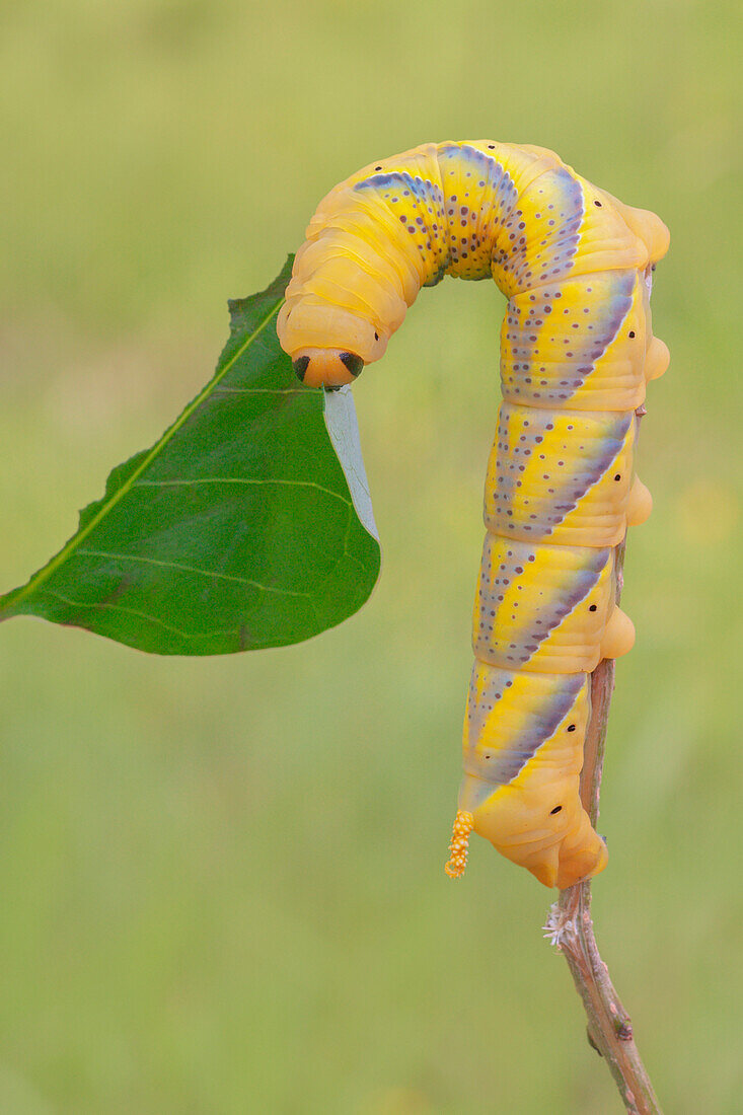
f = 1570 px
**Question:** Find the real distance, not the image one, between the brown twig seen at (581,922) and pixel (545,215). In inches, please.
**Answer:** approx. 3.2 in

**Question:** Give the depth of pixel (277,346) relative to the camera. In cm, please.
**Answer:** approx. 16.6 cm

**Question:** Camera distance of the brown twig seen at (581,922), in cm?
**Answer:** approx. 18.1 cm

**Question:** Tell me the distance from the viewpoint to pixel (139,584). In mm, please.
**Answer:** approx. 159 mm

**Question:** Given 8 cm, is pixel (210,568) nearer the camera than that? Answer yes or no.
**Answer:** no

